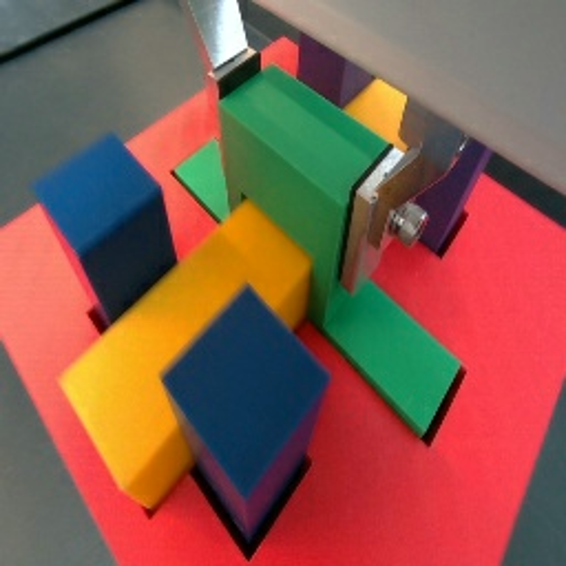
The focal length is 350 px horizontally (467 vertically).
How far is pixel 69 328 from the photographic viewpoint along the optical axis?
0.147 m

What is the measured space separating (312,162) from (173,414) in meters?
0.075

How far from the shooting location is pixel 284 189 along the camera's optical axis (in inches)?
4.85

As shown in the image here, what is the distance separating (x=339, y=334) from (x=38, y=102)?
0.308 m

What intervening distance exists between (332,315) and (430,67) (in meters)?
0.094

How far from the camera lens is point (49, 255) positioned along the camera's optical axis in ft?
0.535

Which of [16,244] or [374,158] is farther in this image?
[16,244]

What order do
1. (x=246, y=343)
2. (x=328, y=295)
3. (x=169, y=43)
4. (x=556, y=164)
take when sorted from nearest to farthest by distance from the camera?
(x=556, y=164) → (x=246, y=343) → (x=328, y=295) → (x=169, y=43)

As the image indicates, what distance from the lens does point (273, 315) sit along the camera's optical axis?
91 millimetres

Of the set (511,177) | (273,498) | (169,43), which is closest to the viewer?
(273,498)

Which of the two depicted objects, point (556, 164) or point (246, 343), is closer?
point (556, 164)

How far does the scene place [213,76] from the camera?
128 mm

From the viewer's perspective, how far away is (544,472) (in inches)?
7.24

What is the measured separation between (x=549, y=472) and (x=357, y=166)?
0.175 meters

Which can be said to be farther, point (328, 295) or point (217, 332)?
point (328, 295)

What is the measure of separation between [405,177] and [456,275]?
0.306 ft

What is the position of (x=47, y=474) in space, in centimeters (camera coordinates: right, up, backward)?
(-11.5, -7.2, -17.2)

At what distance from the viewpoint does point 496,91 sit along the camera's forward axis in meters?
0.061

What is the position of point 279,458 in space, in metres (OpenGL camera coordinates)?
(0.001, -0.031, -0.081)

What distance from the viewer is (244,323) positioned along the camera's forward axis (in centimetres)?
9.0

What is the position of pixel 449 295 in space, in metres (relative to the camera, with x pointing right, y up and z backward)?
(0.083, -0.004, -0.164)

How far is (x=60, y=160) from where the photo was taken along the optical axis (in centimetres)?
26.8

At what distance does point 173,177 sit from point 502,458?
182 mm
